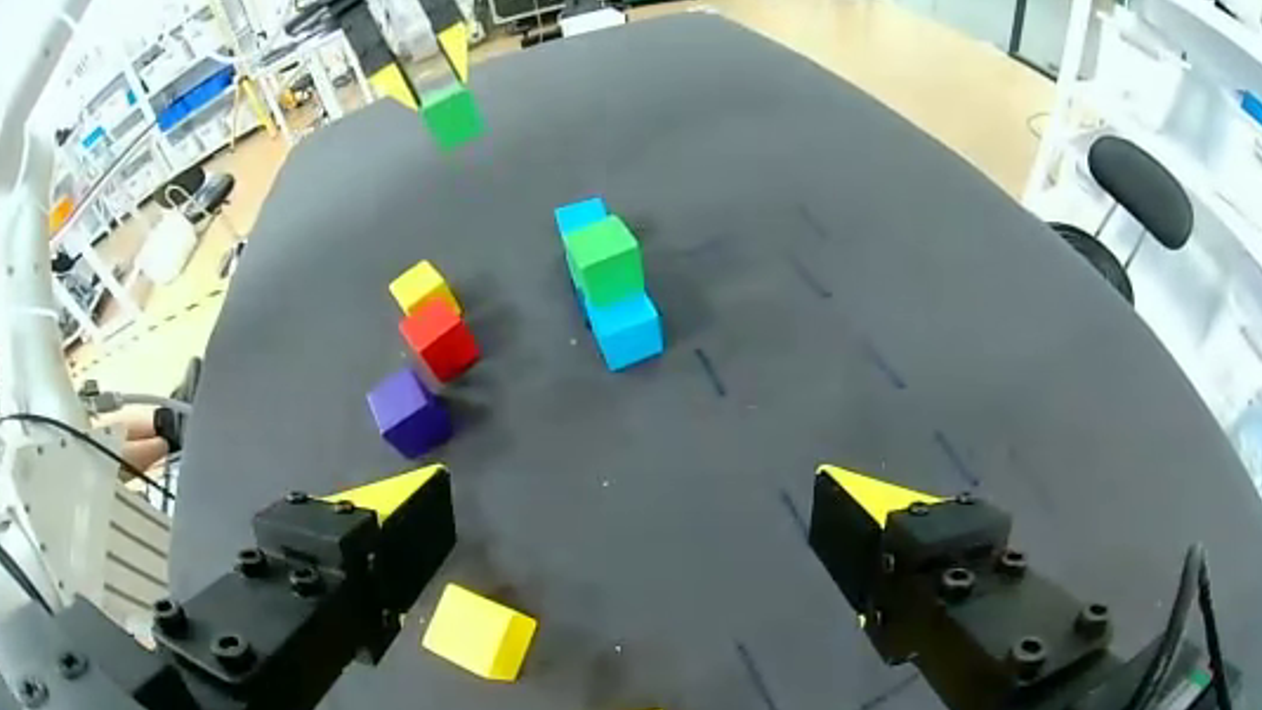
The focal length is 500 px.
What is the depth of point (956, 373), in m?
0.228
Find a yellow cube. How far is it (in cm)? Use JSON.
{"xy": [475, 633], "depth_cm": 14.4}
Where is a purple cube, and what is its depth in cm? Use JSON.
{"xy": [411, 421], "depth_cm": 21.8}
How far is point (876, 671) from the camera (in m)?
0.141
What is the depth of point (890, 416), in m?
0.220
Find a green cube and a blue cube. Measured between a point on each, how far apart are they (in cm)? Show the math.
Green cube: at (605, 267), depth ≈ 23.4 cm
Blue cube: at (626, 329), depth ≈ 24.1 cm
Gap in the image plane ≈ 3.1 cm
Depth gap = 24.1 − 23.4 = 0.7 cm
Straight-line distance = √(gap in the image plane² + depth gap²) = √(3.1² + 0.7²) = 3.2 cm
